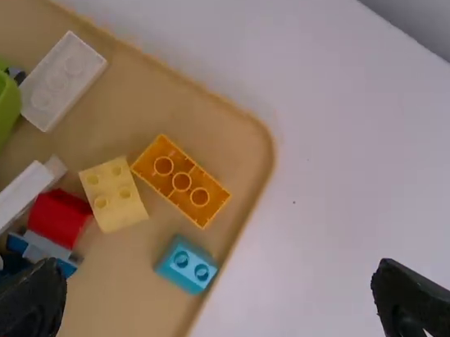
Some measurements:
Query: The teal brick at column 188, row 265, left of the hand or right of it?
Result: left
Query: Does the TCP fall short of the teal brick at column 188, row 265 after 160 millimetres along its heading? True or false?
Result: false
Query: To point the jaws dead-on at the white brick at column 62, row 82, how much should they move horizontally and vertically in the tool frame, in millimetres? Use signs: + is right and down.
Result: [-105, -25]
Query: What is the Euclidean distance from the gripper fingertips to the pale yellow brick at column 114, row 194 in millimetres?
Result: 137
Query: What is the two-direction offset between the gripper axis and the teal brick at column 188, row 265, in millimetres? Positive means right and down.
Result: [-18, 81]
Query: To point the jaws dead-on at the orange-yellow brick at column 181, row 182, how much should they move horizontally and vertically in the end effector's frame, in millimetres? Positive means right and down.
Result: [-23, 37]
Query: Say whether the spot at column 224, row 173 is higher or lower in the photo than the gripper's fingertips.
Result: higher
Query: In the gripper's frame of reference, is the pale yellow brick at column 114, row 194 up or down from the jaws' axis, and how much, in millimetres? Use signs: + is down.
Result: 41
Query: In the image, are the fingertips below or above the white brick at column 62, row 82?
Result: below
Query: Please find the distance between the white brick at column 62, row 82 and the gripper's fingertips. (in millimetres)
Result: 185
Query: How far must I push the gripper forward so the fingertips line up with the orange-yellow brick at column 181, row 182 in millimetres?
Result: 121
